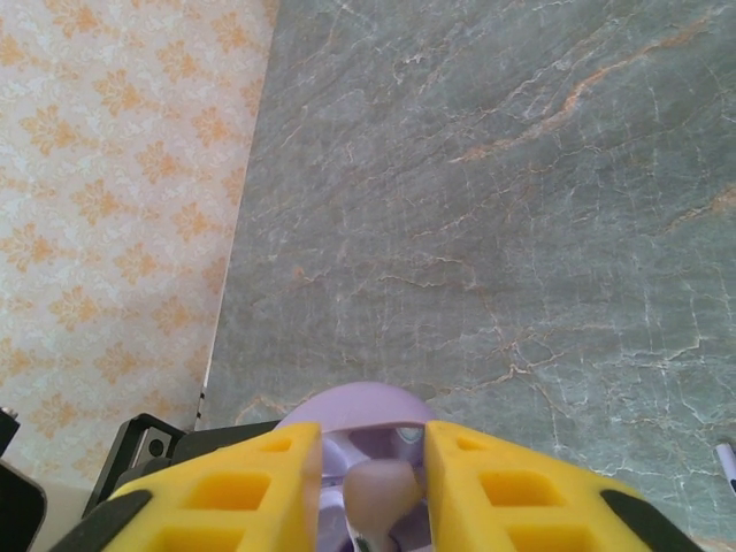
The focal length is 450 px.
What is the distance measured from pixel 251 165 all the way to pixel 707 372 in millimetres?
552

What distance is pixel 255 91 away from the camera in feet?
2.293

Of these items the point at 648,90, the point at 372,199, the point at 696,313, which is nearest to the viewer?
the point at 696,313

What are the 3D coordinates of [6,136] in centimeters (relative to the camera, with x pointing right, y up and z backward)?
(-42.1, 15.6, -51.2)

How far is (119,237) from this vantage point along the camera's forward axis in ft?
1.983

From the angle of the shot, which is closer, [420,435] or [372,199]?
[420,435]

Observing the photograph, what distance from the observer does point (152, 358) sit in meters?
0.658

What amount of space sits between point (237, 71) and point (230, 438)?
2.192ft

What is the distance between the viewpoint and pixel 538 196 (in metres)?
0.301

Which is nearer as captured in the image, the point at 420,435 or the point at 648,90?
the point at 420,435

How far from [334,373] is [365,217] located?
0.495ft

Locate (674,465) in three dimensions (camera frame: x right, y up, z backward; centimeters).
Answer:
(15.4, -9.9, -22.7)

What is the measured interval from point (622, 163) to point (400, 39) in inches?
10.02

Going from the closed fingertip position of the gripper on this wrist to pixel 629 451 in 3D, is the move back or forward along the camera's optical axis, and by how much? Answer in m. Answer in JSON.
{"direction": "forward", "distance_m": 0.149}

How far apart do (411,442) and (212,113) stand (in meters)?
0.672

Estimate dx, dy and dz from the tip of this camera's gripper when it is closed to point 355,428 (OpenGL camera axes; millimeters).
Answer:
(-4, 2, -2)

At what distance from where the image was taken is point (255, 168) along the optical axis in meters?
0.605

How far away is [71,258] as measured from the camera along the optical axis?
57.2 cm

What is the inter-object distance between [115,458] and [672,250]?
0.274 metres

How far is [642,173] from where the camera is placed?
0.257 metres

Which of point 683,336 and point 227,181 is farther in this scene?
point 227,181

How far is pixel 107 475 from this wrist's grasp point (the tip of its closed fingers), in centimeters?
10.4

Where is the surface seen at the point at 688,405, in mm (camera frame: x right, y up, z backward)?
(161, -68, -227)

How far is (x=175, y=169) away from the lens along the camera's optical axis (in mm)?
640

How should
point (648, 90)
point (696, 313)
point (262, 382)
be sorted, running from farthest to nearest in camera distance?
point (262, 382), point (648, 90), point (696, 313)

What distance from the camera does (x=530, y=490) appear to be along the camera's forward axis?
0.231ft

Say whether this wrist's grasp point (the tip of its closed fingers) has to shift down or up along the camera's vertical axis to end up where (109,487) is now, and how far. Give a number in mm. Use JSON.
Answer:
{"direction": "down", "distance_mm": 33}
